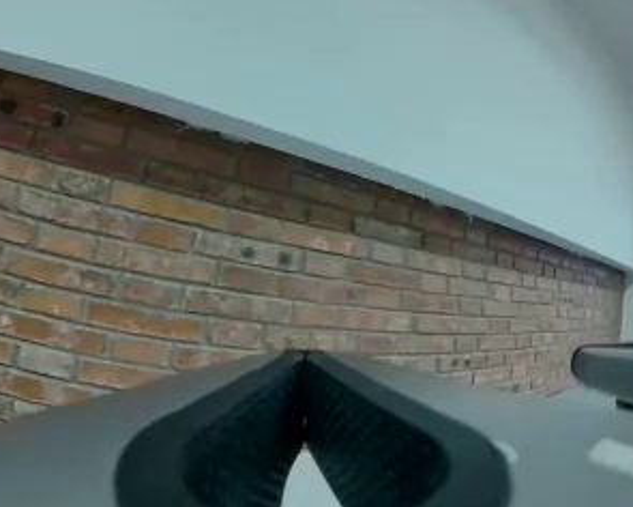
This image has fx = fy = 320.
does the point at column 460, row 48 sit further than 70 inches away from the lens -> No
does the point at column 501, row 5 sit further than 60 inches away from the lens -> No
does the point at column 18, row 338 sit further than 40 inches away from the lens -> No
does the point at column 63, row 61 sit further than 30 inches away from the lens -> No
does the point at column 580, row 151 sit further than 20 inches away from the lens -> Yes
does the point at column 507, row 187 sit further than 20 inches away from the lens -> Yes
